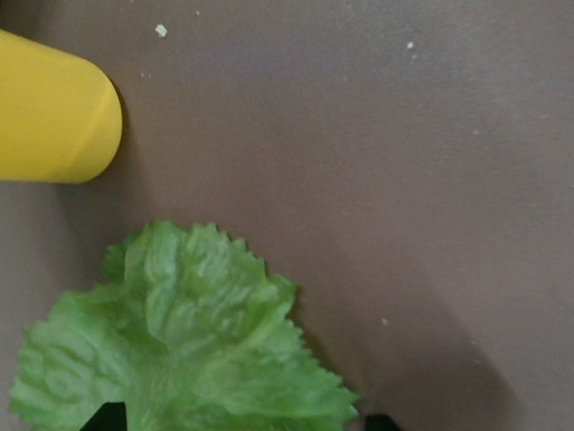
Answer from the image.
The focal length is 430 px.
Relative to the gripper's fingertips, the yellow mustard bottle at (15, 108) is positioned 6.8 centimetres left, 10.8 centimetres up and 2.4 centimetres back.
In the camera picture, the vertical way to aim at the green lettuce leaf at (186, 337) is up.
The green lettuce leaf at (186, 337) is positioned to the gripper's left.
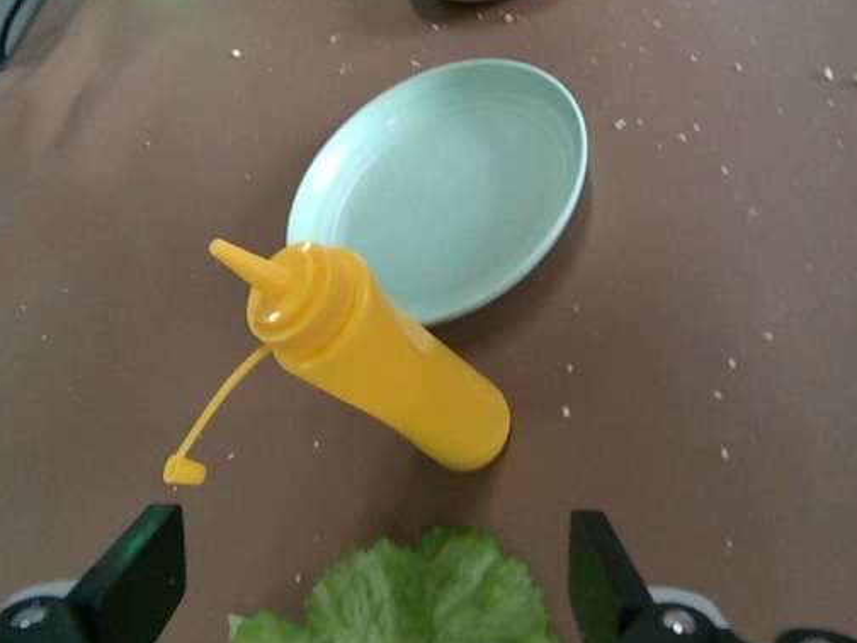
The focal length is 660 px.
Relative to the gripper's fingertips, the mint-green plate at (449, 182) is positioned 2.8 centimetres right, 9.4 centimetres up and 26.8 centimetres forward.
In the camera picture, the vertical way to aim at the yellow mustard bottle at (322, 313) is up.
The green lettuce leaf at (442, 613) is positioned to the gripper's right.
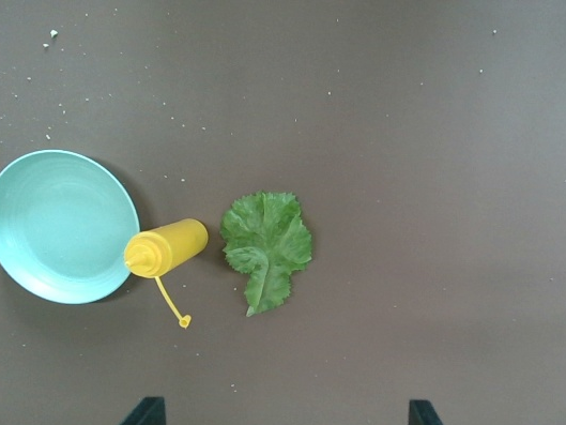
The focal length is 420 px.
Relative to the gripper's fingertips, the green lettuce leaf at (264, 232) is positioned 5.5 centimetres left, 5.0 centimetres up and 38.2 centimetres forward.
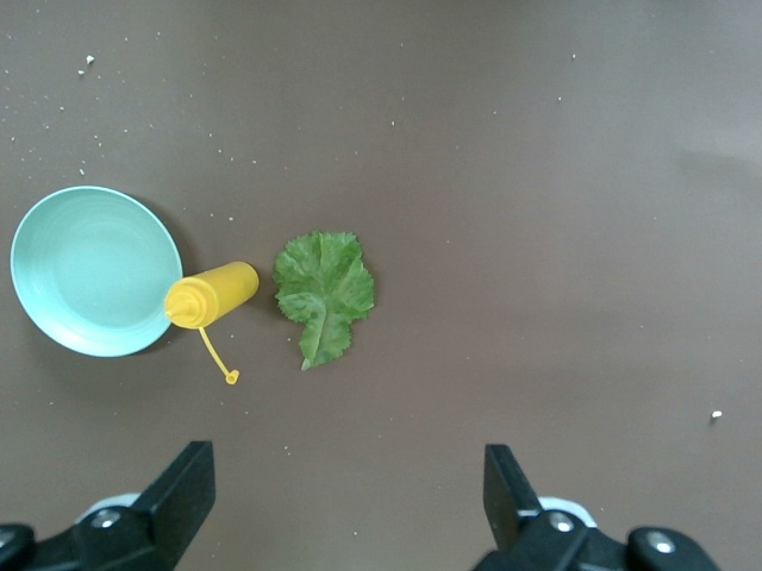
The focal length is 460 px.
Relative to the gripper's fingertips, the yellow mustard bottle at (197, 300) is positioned 14.9 centimetres left, 2.1 centimetres up and 24.1 centimetres forward.
